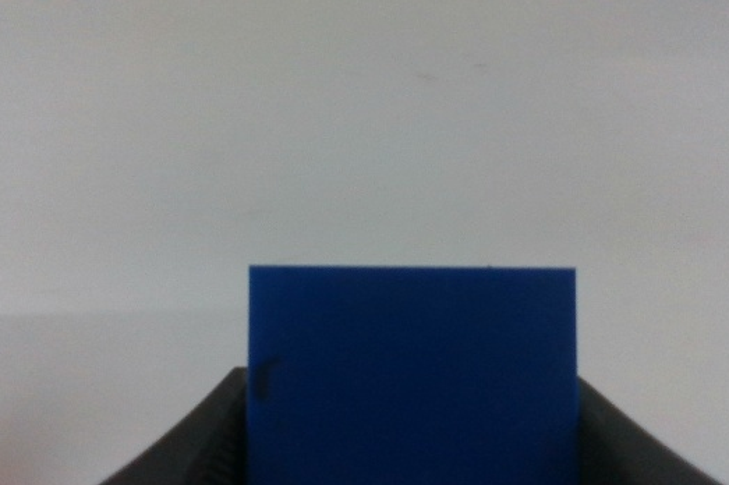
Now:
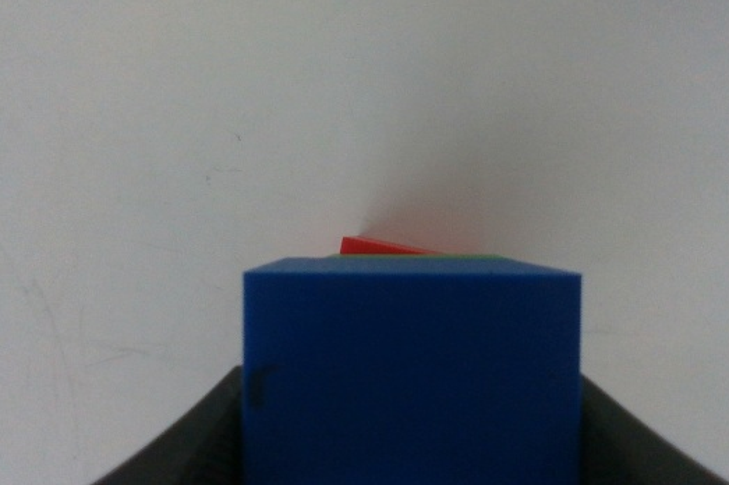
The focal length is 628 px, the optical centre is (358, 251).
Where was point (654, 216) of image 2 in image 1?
hidden
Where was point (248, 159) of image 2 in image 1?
out of view
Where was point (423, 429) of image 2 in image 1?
moved
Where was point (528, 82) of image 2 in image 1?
[52, 381]
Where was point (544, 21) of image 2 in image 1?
[66, 335]
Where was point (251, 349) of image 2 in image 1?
on the gripper
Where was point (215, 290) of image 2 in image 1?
out of view
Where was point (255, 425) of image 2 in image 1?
on the gripper
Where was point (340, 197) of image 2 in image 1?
out of view
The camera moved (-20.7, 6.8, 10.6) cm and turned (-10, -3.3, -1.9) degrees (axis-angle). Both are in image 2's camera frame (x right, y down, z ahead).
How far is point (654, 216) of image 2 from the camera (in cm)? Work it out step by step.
Match in image 1: hidden, so can't triangulate
Estimated depth ≈ 23.7 cm
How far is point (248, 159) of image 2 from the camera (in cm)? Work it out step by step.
Match in image 1: out of view, so can't triangulate
Estimated depth ≈ 24.4 cm
